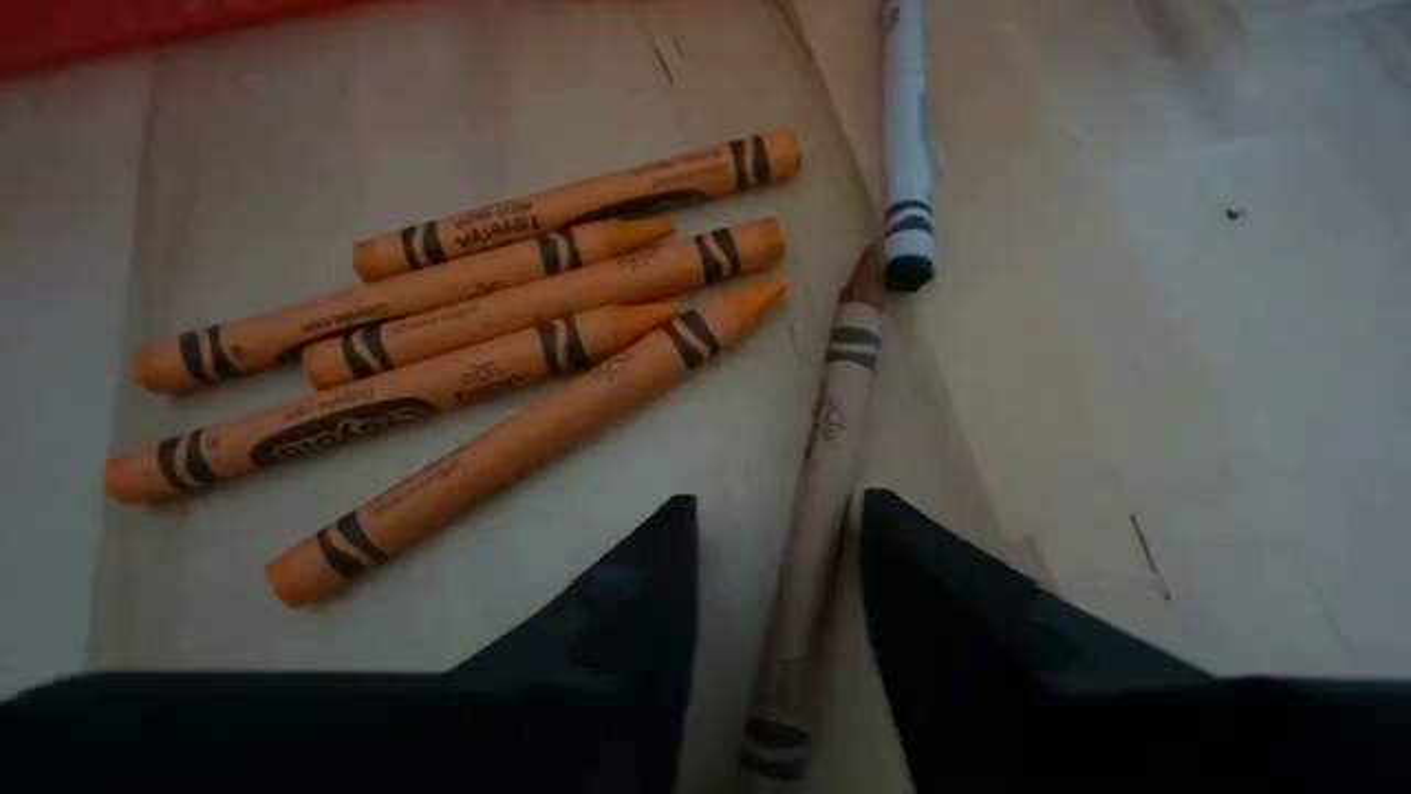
Lengthwise, the crayon seen at (404, 517) comes in at around 92 millimetres.
The camera is separated from the crayon seen at (404, 517) by 106 millimetres.
